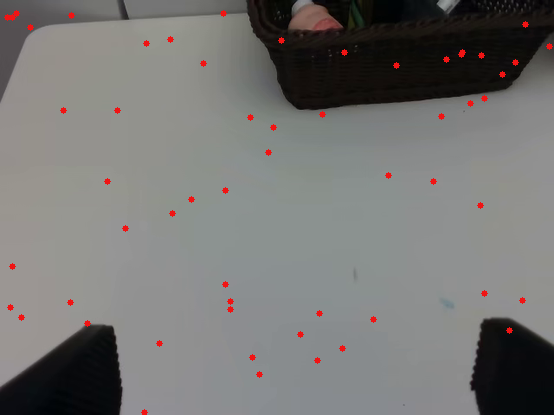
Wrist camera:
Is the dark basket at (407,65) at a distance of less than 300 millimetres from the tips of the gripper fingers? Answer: no
